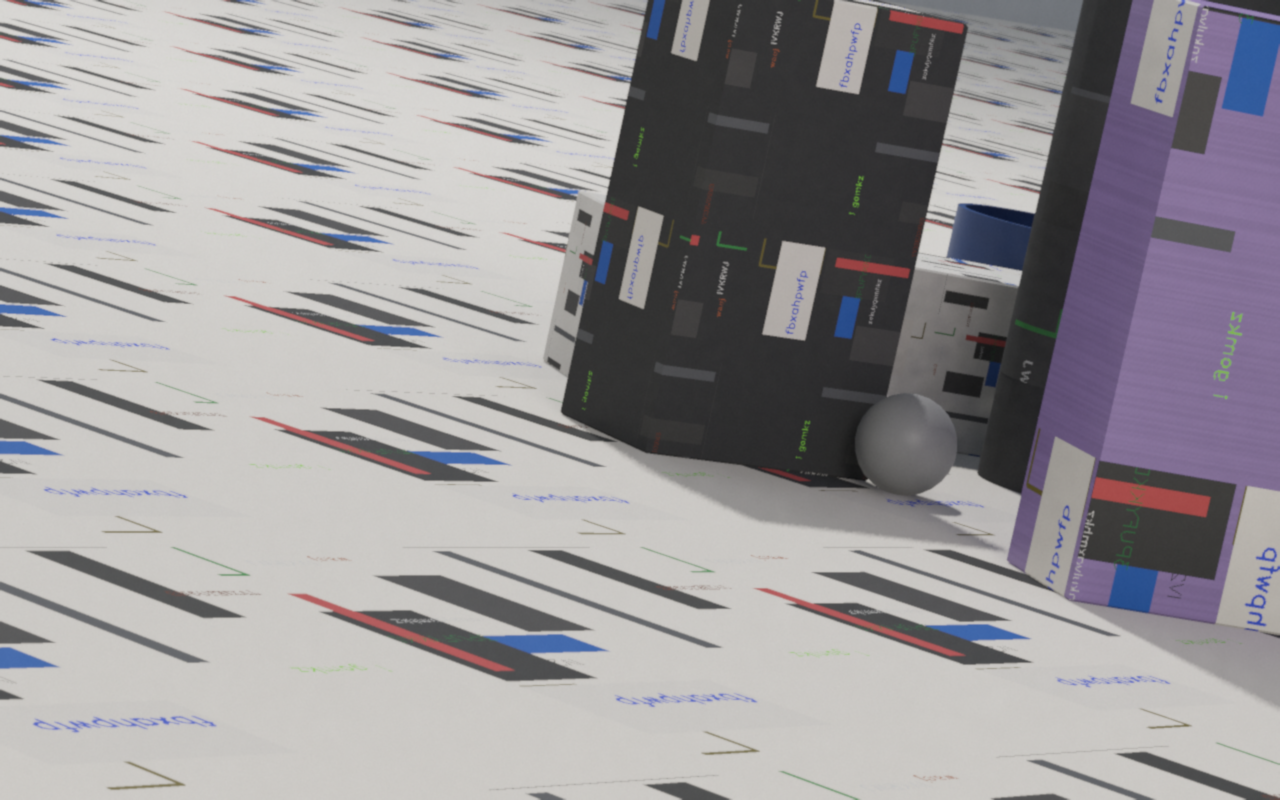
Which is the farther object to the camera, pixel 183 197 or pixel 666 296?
pixel 183 197

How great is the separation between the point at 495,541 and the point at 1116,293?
24.4 centimetres

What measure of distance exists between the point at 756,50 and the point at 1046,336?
185 millimetres

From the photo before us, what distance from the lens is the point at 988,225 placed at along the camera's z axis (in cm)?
191.1

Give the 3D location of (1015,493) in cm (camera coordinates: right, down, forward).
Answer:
(13.9, 3.5, 175.4)

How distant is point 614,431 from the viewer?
1.671 m

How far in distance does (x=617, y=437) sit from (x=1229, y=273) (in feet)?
0.830

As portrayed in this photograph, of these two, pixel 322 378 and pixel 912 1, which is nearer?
pixel 322 378

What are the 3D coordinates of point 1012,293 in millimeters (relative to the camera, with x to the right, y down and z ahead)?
(143, -41, 1825)

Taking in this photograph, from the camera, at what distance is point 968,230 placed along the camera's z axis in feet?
6.301

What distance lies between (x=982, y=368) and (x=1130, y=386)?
0.312 metres

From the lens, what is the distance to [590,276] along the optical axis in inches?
66.84

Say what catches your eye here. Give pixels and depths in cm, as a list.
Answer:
- ball [906,444]: 166.4 cm

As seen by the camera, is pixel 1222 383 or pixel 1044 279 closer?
pixel 1222 383

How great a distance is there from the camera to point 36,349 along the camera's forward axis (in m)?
1.591

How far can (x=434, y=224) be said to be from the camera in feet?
7.425

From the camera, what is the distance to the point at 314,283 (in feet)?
6.344

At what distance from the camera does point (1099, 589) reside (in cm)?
152.7
